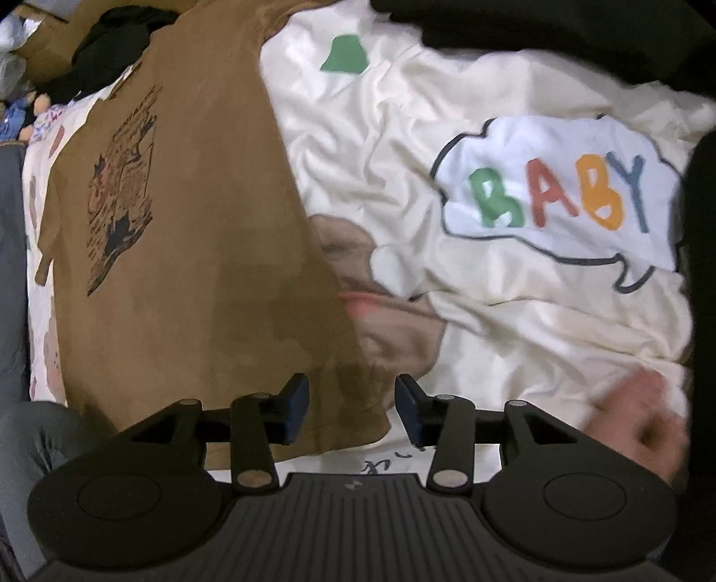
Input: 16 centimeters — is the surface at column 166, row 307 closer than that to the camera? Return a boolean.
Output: false
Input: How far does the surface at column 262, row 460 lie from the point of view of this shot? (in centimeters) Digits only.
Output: 6.2
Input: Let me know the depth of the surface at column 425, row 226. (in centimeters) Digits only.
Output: 18.8
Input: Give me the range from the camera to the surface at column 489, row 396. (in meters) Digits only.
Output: 0.173
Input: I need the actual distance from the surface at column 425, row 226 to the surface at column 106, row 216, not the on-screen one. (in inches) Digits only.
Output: 16.8
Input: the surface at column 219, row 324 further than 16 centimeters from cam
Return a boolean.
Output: true
